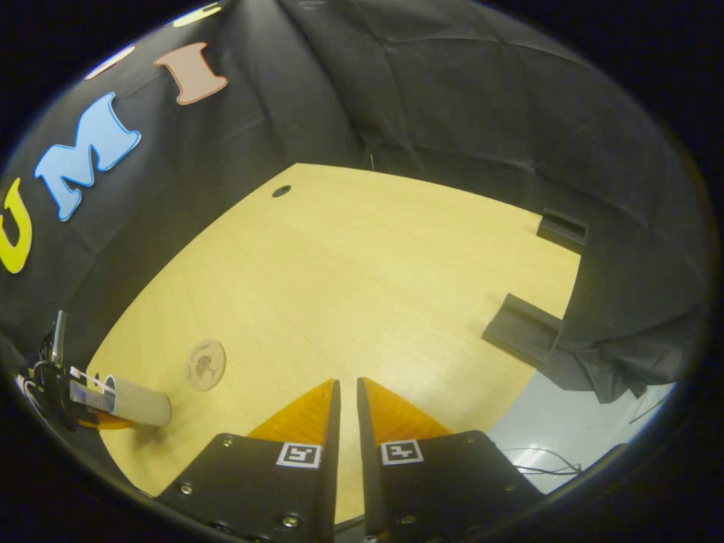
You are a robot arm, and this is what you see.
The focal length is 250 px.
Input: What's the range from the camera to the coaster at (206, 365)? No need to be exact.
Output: Its depth is about 28 cm.
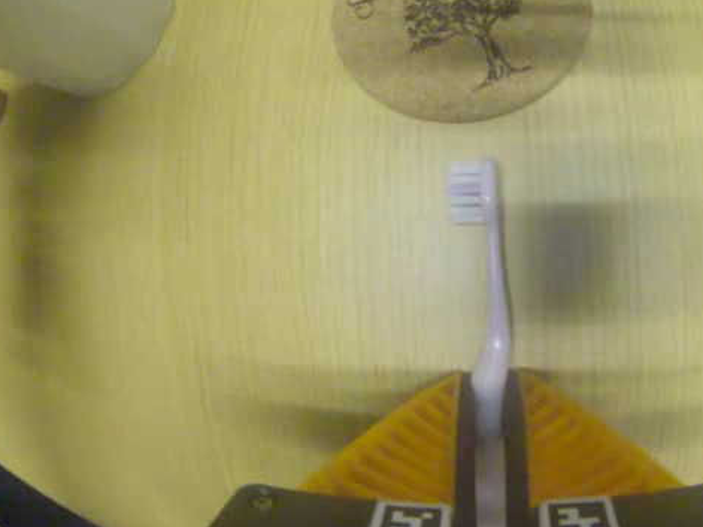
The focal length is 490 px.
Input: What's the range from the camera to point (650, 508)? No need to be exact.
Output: Its depth is about 7 cm.
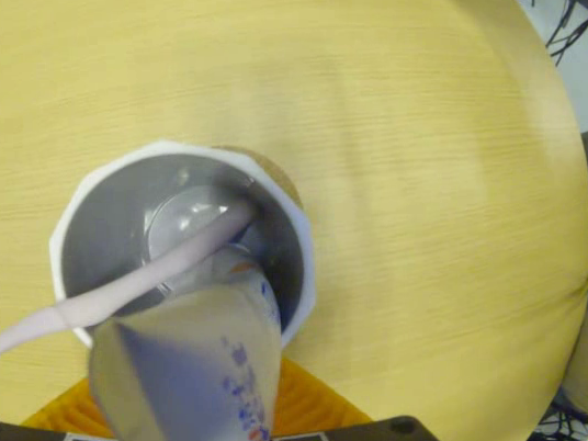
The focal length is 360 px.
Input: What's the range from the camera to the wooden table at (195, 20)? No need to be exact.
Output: Its depth is about 27 cm.
